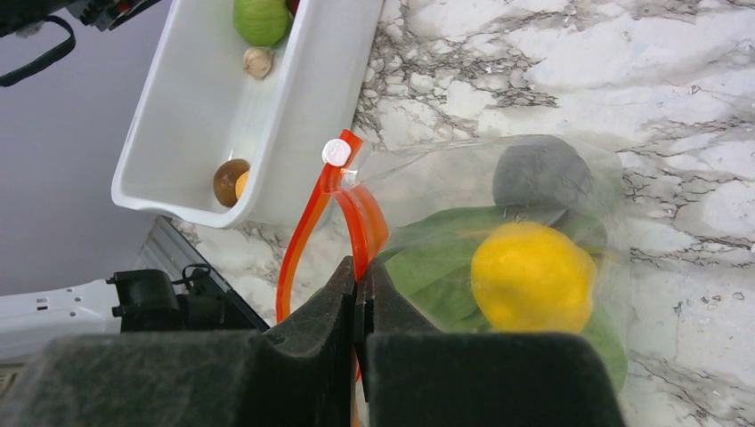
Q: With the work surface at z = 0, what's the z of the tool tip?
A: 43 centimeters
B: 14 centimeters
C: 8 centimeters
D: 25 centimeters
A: D
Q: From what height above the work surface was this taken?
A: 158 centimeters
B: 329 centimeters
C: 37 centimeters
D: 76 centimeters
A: C
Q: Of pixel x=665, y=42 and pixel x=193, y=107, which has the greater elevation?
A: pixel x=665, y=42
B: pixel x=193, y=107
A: B
